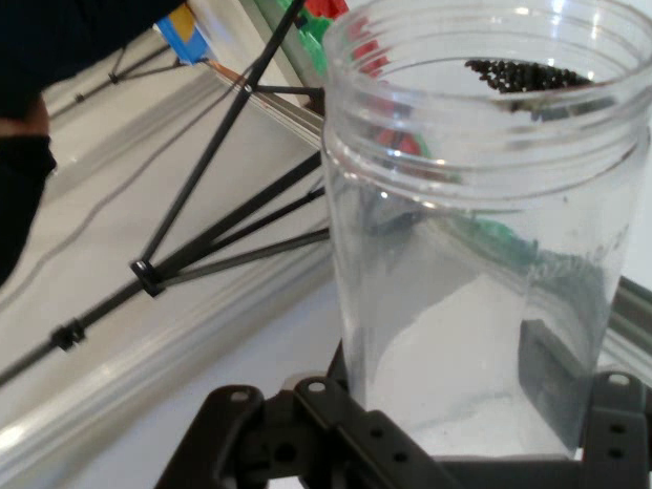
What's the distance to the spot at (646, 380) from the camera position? That's 66.2 centimetres.
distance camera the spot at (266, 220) Its depth is about 102.9 centimetres.
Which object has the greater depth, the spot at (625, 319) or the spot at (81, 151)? The spot at (81, 151) lies farther out.
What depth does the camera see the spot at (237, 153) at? About 191.3 centimetres from the camera.
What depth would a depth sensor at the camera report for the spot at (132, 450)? 109.2 centimetres or so.
